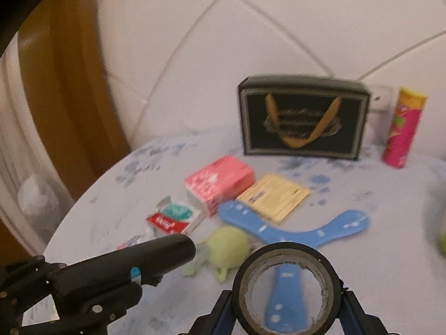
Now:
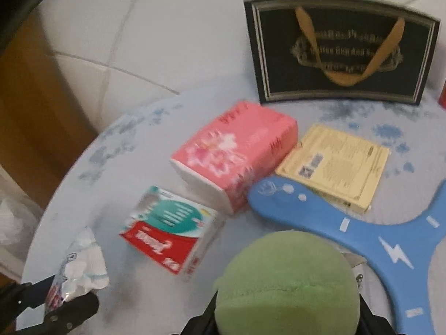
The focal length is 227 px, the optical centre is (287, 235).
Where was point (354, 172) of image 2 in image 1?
[280, 202]
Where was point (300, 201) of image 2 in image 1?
[242, 214]
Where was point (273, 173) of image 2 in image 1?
[236, 198]
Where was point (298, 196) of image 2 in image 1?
[242, 212]
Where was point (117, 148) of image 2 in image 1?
[147, 165]
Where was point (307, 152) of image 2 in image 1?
[258, 189]
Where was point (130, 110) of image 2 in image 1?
[159, 137]
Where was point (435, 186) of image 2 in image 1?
[337, 215]
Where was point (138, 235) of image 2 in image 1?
[156, 219]
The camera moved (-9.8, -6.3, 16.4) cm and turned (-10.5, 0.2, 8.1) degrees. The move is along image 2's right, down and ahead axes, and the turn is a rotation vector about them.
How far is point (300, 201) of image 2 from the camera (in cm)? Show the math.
Match in image 1: (242, 214)
Lens distortion: small
With the camera's turn undone = (242, 214) rotated by (10.5, -0.2, -8.1) degrees = (234, 178)
Shift in x = 234 - 300 = -66 px
Pixels from centre = 234 - 287 = -53 px
Depth = (focal length · move right - pixels from centre · move ahead) / shift = (227 · (-9.8) - (-53) · 16.4) / (-66) = (-2224.6 - (-869.2)) / (-66) = -1355.4 / (-66) = 20.5 cm
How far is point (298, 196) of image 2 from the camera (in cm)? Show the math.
Match in image 1: (242, 212)
Lens distortion: small
With the camera's turn undone = (242, 212) rotated by (10.5, -0.2, -8.1) degrees = (234, 176)
Shift in x = 234 - 298 = -64 px
Pixels from centre = 234 - 287 = -53 px
Depth = (focal length · move right - pixels from centre · move ahead) / shift = (227 · (-9.8) - (-53) · 16.4) / (-64) = (-2224.6 - (-869.2)) / (-64) = -1355.4 / (-64) = 21.2 cm
